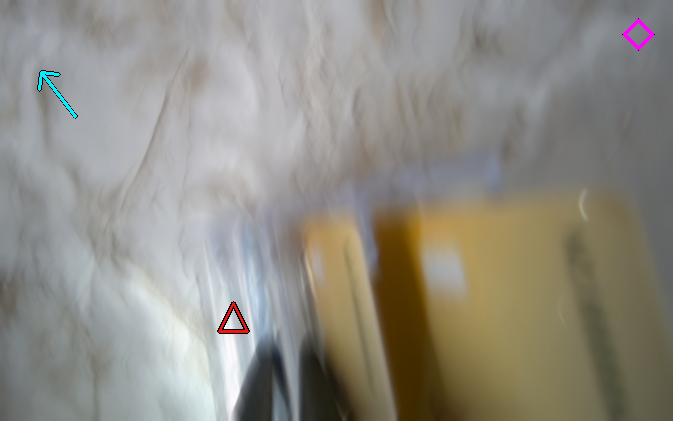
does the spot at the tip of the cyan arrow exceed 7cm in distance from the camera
Yes
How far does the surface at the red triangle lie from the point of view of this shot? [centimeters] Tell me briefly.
15.6cm or so.
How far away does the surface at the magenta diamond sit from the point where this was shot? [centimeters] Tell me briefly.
Roughly 14.7cm.
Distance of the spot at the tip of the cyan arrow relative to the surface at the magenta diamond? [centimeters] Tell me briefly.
Around 30.0cm, point to point.
